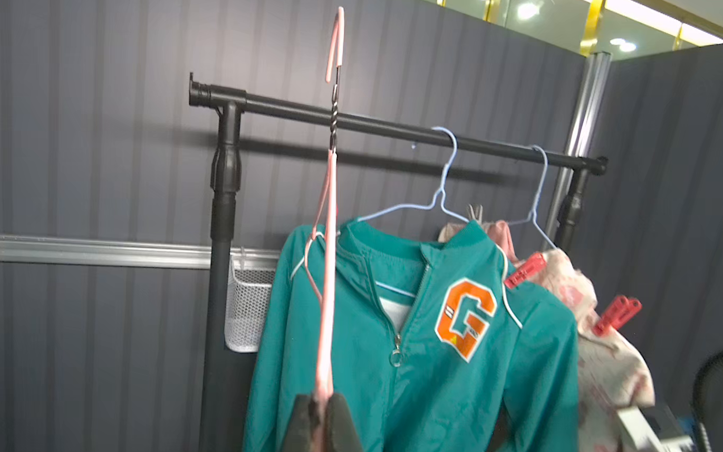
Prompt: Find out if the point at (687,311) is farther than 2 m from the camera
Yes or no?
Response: no

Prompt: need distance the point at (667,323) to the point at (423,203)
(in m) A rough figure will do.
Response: 0.49 m

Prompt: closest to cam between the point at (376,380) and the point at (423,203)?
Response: the point at (376,380)

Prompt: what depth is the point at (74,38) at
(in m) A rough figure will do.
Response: 0.44 m

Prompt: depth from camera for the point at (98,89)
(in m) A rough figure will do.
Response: 0.47 m

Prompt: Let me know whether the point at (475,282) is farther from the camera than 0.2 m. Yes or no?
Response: yes

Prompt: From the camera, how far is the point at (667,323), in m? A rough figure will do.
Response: 0.76 m

